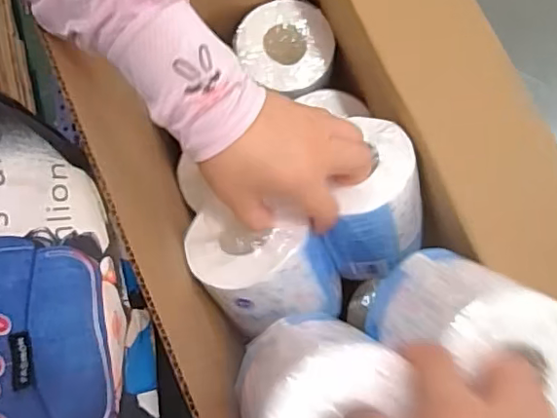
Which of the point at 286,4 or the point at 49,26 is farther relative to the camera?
the point at 286,4

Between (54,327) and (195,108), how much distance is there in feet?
0.529

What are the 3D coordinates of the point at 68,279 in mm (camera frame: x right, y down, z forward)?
(-93, 31, 260)

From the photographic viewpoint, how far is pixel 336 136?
0.399 meters

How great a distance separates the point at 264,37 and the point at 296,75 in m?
0.060

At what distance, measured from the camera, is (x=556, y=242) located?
485 millimetres

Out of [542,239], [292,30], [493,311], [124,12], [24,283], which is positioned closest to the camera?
[24,283]

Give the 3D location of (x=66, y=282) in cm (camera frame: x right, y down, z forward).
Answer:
(-9.3, 3.2, 26.0)

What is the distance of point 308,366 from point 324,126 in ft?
0.579

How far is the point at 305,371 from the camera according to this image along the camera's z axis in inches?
11.61

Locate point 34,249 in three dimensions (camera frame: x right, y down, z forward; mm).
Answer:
(-103, 17, 250)

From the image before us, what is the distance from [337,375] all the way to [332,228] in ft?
0.503

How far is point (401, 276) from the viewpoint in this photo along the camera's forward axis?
0.388 m

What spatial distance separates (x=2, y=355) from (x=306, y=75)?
40.0 cm

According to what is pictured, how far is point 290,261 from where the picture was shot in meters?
0.410

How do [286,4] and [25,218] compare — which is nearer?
[25,218]

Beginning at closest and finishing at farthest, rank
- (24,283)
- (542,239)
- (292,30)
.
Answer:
(24,283) → (542,239) → (292,30)

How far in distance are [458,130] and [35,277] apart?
41.8 cm

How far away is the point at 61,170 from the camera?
26.6cm

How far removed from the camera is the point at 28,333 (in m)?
0.243

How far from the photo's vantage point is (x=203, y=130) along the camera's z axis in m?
0.363

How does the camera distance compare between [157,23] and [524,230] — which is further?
[524,230]

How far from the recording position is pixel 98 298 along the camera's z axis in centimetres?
26.8
